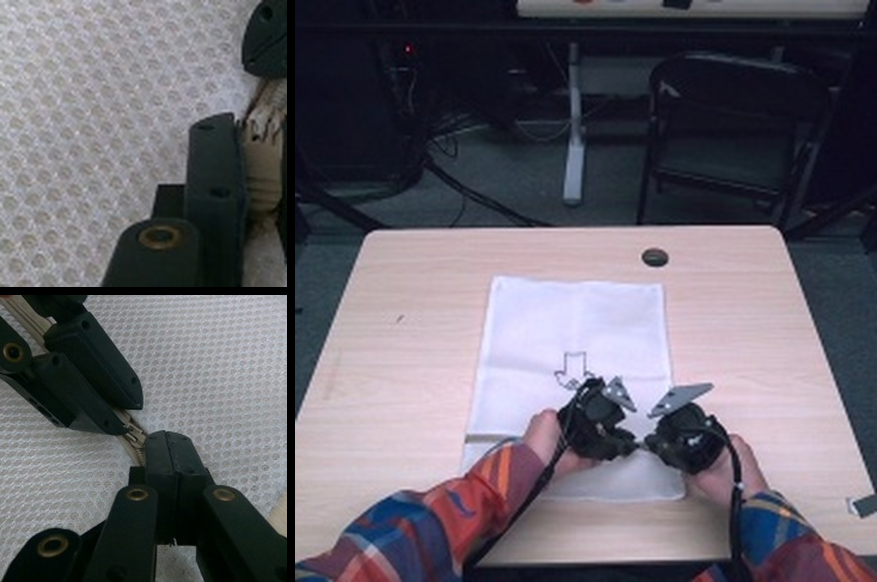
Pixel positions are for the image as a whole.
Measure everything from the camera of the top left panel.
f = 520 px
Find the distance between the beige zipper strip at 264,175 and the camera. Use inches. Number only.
3.9

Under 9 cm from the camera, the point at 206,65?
No.

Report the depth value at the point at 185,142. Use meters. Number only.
0.118

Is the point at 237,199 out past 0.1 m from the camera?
No.

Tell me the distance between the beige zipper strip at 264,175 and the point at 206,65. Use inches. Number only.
1.4

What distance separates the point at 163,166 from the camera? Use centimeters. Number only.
11.6

